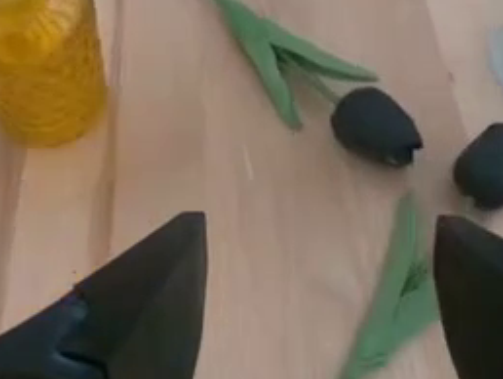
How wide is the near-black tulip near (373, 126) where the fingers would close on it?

Approximately 3 cm

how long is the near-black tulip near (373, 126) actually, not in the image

Approximately 4 cm

